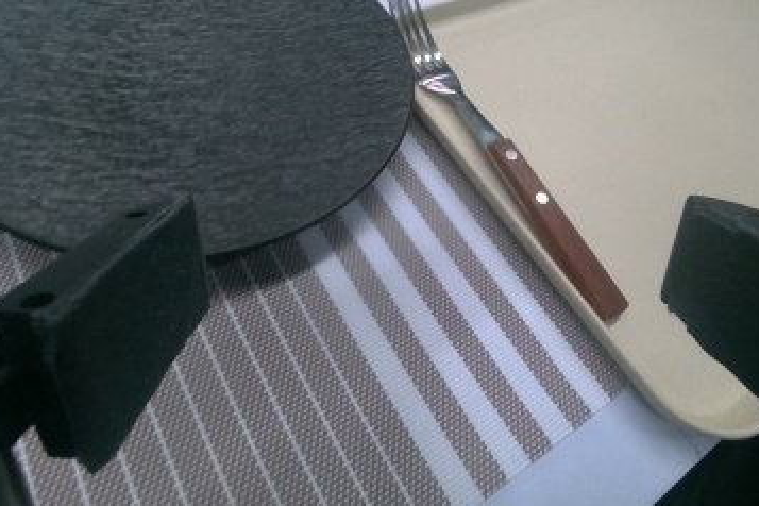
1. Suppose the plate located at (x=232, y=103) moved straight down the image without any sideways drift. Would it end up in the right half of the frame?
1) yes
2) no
2)
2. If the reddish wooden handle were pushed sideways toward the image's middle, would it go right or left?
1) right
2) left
2)
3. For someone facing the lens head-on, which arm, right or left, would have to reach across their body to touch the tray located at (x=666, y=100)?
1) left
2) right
2)
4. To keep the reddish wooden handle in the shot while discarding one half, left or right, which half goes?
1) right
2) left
2)
